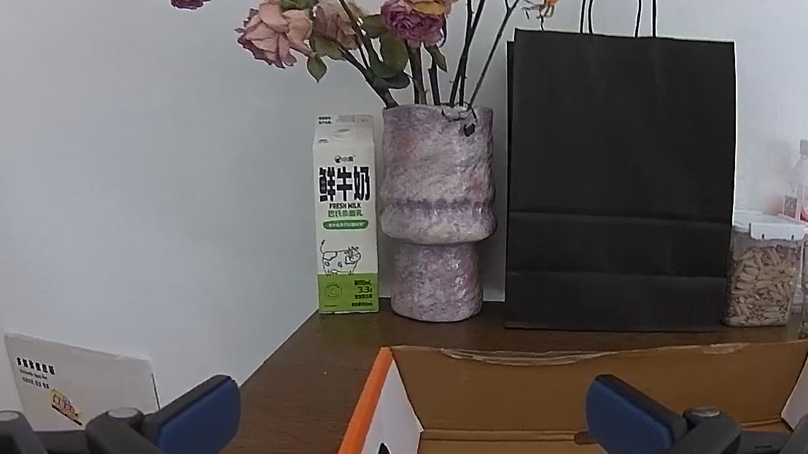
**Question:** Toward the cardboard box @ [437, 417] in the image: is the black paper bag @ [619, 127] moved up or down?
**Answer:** Down.

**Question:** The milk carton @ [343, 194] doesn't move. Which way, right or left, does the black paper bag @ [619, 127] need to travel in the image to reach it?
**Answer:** Left.

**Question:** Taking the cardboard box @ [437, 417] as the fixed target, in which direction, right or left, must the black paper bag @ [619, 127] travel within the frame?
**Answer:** Left.

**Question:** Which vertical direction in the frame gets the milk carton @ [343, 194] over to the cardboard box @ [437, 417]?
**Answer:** Down.

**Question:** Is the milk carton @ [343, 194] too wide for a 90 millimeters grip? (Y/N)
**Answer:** N.

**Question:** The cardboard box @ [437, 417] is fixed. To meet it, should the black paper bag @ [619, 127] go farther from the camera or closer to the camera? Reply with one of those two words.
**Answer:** Closer.

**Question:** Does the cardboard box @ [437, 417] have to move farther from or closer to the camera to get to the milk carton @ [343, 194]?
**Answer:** Farther.

